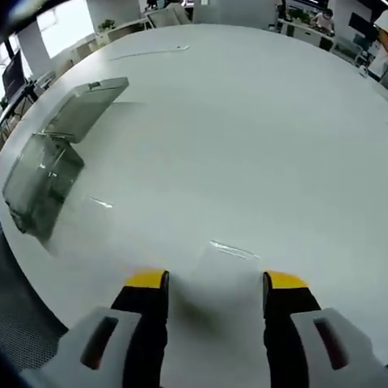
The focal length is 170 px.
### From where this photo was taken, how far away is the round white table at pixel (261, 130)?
Approx. 0.176 meters.

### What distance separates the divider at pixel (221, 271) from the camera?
Approx. 0.120 meters.

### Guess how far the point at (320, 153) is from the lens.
Approx. 0.156 meters.

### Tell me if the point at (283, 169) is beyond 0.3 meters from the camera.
No.

